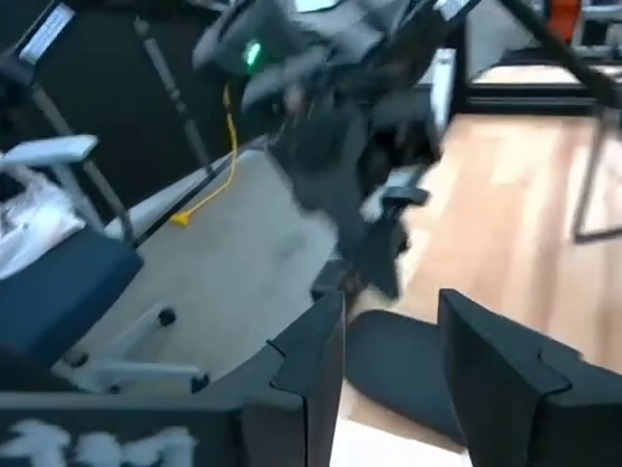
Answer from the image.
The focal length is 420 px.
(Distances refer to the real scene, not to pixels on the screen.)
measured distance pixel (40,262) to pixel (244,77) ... 1.183 m
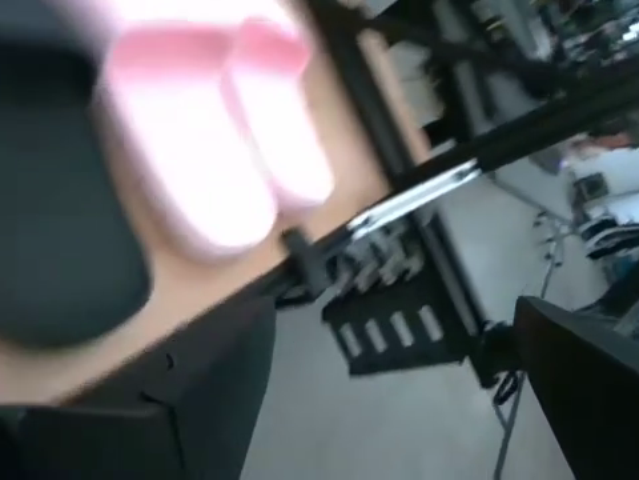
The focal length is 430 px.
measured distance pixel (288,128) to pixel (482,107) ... 0.471 m
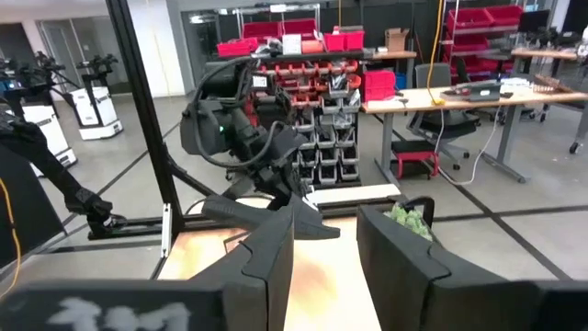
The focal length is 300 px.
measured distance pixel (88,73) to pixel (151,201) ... 2.908 m
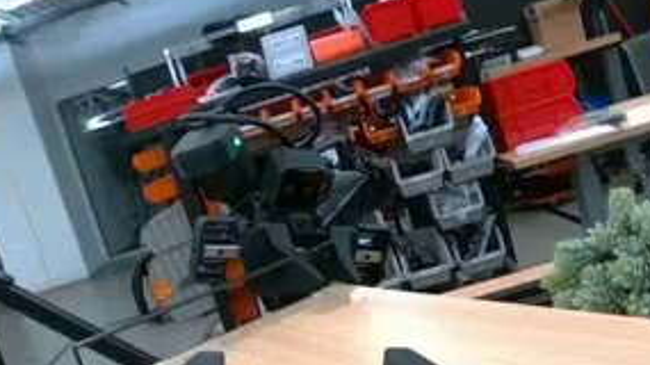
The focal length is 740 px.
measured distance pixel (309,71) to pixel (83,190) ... 3.529 m
